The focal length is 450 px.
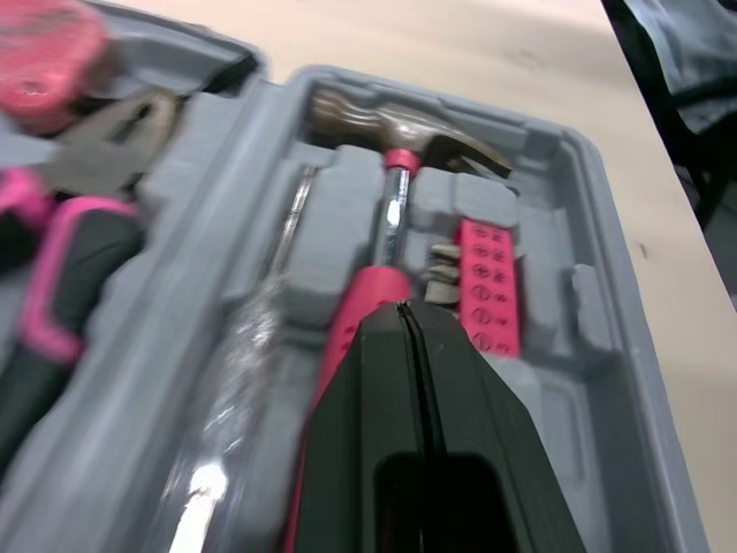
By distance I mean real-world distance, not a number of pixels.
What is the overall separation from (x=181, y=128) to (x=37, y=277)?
6.6 cm

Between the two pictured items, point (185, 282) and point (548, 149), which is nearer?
point (185, 282)

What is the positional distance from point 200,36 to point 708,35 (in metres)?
0.926

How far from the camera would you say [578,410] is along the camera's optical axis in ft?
0.392

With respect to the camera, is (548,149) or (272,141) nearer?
(272,141)

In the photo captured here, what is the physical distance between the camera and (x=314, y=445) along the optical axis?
2.43 inches

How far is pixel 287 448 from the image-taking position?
9.7cm

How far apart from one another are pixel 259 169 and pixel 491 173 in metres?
0.083

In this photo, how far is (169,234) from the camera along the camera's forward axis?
11.9cm

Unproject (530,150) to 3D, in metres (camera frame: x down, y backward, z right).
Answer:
(-0.050, -0.178, 0.063)

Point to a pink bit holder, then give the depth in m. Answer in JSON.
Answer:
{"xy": [486, 288], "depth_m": 0.125}

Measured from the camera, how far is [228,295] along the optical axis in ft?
0.367

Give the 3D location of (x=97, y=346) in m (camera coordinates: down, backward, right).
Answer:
(0.015, -0.099, -0.060)

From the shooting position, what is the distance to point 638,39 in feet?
2.505

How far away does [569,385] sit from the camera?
124 mm

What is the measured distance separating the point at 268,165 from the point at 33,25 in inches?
3.81

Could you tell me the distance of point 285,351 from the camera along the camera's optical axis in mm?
112

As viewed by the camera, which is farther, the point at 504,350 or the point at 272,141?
the point at 272,141
